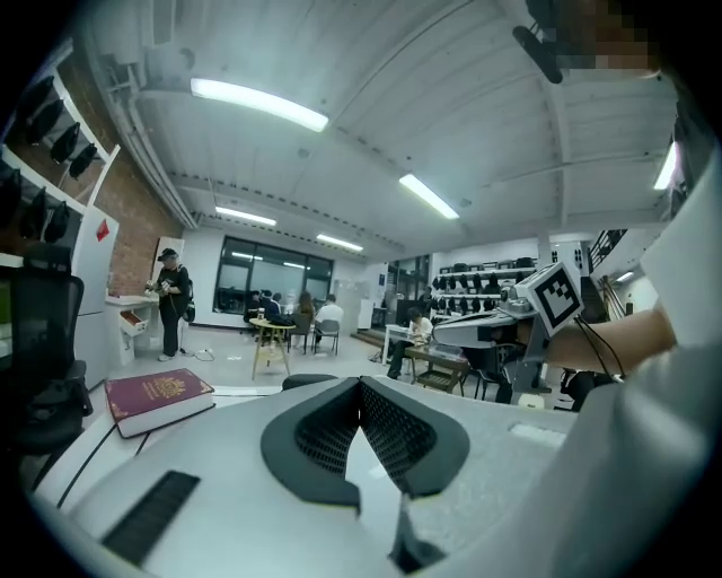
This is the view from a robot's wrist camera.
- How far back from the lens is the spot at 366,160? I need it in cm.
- 173.4 cm
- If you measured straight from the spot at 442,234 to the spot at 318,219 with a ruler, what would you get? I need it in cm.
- 282.0 cm
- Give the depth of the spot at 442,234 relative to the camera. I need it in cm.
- 363.2 cm
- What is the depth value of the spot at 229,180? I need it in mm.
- 2238 mm
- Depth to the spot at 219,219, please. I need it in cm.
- 368.2 cm
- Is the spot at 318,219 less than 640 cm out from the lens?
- Yes
